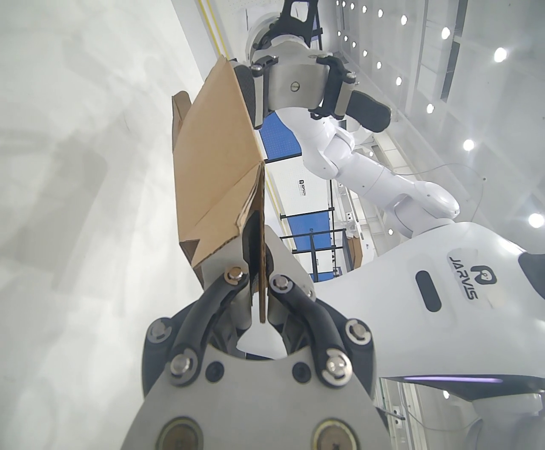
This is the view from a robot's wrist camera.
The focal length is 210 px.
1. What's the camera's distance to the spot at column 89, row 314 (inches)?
Around 7.6 in.
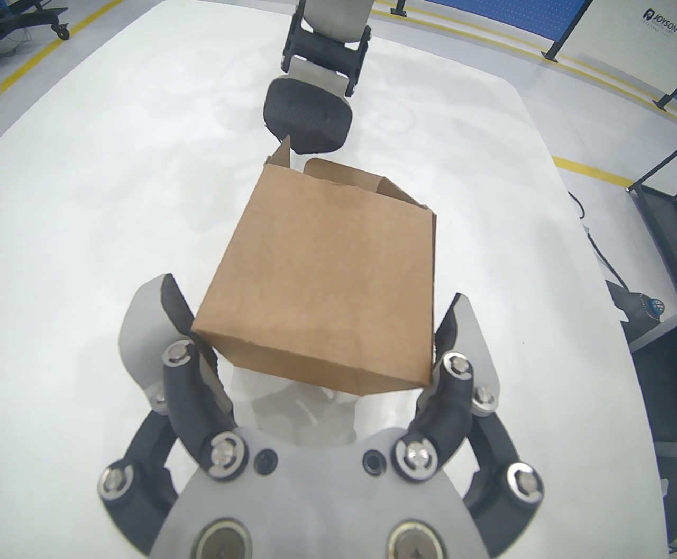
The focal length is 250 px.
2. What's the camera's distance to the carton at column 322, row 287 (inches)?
Around 3.6 in.
